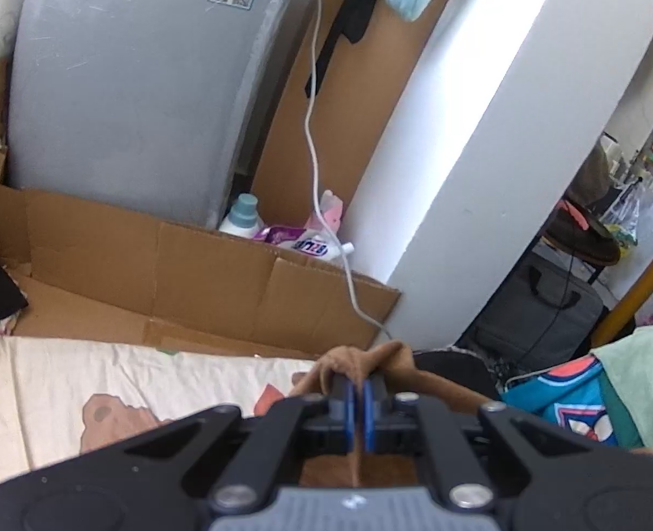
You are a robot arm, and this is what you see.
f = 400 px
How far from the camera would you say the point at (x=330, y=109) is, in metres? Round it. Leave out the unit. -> 0.82
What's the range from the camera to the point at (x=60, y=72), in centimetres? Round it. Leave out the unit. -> 49
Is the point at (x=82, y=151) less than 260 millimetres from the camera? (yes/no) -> No
